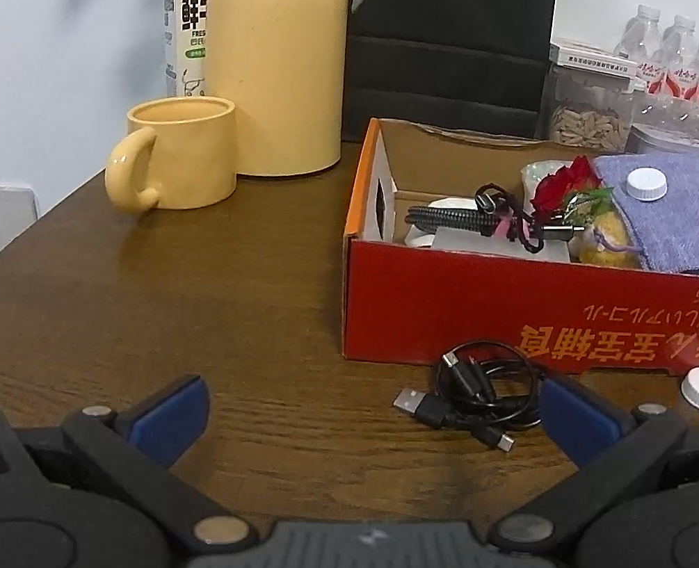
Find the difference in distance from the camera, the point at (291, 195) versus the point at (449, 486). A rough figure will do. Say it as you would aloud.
ten inches
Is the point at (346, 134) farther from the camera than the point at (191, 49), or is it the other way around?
the point at (346, 134)
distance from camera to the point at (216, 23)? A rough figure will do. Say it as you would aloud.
seventeen inches
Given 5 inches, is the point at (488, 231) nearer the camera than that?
no
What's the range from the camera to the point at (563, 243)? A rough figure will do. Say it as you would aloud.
twelve inches
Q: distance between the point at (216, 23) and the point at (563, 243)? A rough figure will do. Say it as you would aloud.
fourteen inches
